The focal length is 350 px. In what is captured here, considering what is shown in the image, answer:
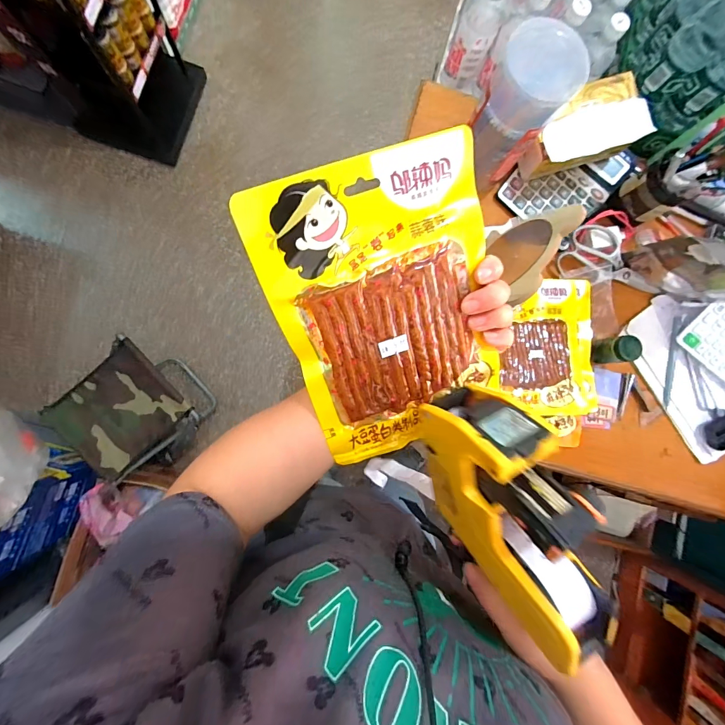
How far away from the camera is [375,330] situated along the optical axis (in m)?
0.26

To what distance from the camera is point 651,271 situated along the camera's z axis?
1.896ft

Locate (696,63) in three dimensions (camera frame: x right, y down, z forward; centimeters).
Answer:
(47.8, -42.8, 51.0)

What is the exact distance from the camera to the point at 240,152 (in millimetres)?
1341

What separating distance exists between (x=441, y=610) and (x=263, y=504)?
0.16 m

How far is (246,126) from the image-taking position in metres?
1.33

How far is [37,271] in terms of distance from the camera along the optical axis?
1.16m

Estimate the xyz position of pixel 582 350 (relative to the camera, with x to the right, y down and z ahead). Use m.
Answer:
(0.360, -0.019, 0.579)

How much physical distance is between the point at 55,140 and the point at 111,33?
0.48 meters

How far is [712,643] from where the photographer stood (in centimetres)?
105.8

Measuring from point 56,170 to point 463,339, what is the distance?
1599 mm

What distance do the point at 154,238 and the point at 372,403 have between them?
1312 mm

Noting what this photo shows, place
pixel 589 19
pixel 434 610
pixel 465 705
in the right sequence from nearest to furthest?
pixel 465 705, pixel 434 610, pixel 589 19

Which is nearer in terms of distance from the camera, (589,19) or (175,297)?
(589,19)

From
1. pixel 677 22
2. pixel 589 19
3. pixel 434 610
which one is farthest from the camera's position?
pixel 589 19

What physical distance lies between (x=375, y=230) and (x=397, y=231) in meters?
0.02

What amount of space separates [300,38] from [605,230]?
1452 millimetres

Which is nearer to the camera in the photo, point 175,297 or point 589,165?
point 589,165

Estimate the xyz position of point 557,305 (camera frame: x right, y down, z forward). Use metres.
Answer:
(0.319, -0.093, 0.581)

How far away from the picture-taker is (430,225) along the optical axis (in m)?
0.25

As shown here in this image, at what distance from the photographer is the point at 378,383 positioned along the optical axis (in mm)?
274

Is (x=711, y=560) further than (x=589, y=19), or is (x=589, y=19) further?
(x=711, y=560)

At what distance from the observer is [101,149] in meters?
1.23
